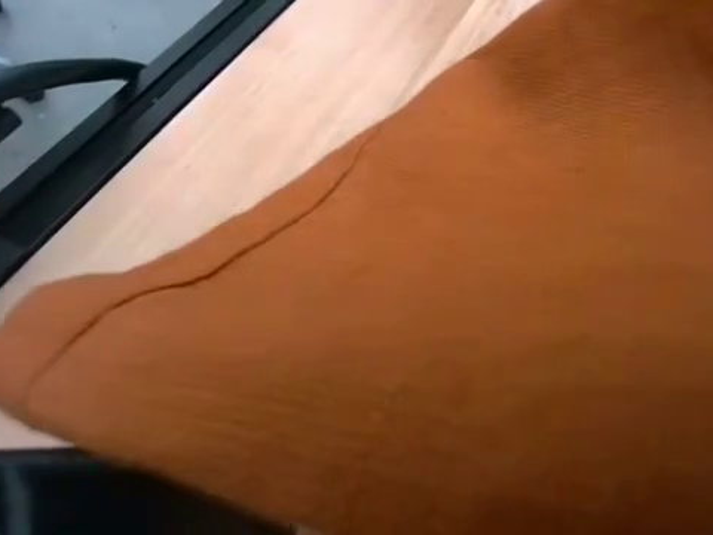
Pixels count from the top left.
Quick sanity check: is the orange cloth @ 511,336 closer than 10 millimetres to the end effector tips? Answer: No
